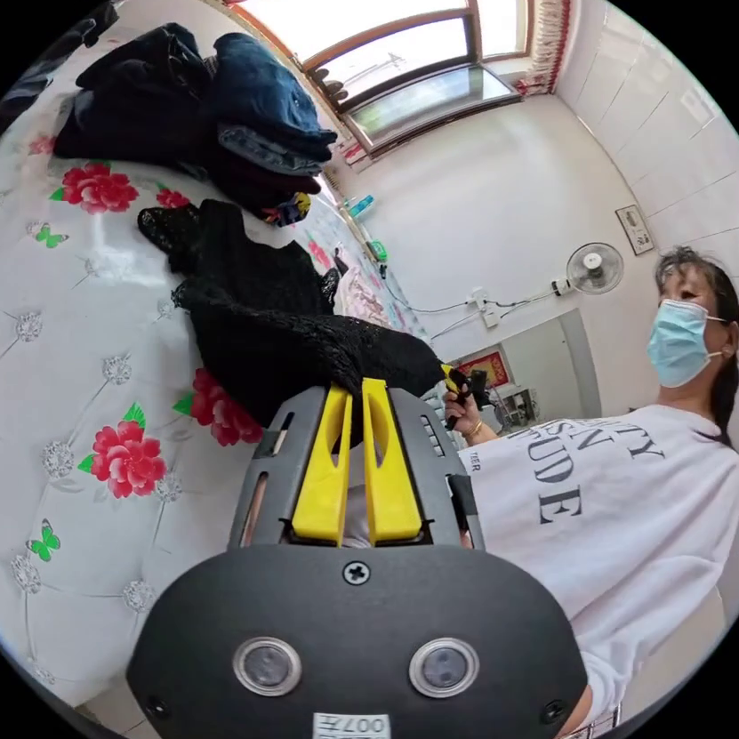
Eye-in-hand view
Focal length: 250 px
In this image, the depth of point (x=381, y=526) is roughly 6.1 cm.
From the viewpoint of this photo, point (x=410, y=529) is 6.0 cm away.
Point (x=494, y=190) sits 160.1 cm from the camera.
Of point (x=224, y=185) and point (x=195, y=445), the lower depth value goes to point (x=195, y=445).
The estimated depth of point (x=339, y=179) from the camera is 194.7 cm.
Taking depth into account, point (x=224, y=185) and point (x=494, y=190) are 206.6 cm apart.
